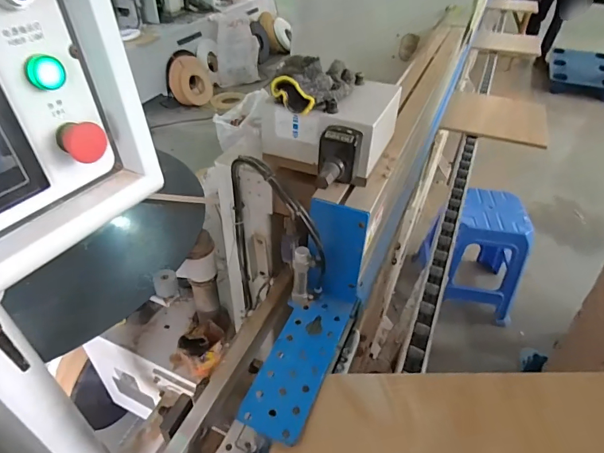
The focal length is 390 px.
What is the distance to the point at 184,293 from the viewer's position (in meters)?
1.044

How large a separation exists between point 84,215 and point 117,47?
17.0 centimetres

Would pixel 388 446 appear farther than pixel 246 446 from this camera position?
No

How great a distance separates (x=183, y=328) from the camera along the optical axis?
987mm

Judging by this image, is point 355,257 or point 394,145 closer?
point 355,257

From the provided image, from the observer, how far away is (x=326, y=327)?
568 millimetres

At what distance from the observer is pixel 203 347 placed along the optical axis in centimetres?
86.0

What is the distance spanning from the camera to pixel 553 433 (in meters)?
0.360

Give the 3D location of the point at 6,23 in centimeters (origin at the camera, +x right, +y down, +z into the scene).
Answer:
(-24.1, -16.5, 31.2)

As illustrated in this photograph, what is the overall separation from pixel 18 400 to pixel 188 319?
1.696 ft

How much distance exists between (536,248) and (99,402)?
2313 millimetres

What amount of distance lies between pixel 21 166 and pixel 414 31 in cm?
121.2

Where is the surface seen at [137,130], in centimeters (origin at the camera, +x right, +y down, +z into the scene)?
(-17.7, -10.4, 42.0)

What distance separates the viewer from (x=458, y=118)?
4.498 feet

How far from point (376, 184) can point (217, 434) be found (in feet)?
1.320

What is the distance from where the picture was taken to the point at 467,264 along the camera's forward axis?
1798 mm

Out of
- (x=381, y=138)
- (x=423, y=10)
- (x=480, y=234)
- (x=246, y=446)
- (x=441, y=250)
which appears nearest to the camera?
(x=246, y=446)

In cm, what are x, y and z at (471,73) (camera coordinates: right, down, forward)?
(109.4, -99.4, 259.5)

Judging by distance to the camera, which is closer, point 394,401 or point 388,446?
point 388,446

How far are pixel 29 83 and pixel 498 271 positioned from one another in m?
1.879

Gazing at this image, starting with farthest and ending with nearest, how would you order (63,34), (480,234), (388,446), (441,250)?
1. (480,234)
2. (441,250)
3. (388,446)
4. (63,34)

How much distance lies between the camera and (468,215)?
1.498 m

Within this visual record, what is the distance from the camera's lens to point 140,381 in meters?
0.989
